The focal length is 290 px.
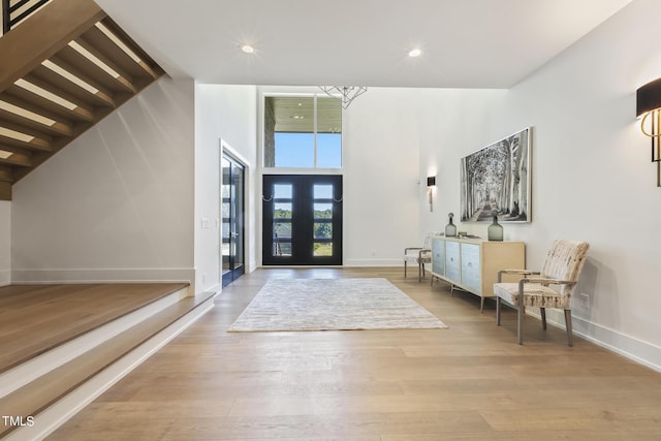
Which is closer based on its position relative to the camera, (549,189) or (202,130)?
(549,189)

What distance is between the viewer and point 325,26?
2.64 metres

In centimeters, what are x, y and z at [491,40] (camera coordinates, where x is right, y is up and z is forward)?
(156, 174, 284)

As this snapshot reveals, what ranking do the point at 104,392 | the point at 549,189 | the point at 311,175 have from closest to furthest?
the point at 104,392, the point at 549,189, the point at 311,175

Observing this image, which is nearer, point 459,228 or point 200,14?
point 200,14

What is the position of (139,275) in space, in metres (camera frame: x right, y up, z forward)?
(-2.40, -0.69, 3.69)

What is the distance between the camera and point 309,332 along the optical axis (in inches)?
117

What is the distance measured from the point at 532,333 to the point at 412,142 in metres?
5.51

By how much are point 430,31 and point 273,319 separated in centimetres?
333

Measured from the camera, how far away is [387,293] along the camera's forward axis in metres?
4.52

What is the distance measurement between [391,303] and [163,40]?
397 cm

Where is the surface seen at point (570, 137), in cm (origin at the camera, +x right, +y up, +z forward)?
(242, 83, 295)

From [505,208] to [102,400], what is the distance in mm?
4493

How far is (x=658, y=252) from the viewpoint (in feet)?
7.17

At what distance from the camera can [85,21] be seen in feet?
8.29

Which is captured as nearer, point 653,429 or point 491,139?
point 653,429

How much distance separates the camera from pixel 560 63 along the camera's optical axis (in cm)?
306

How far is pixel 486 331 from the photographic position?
301cm

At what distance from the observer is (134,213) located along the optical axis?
12.1ft

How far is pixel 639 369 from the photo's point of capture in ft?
7.23

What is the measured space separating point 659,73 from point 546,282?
5.86ft

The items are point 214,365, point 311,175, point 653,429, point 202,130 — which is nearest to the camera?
point 653,429

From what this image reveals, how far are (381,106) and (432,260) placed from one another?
4275 mm
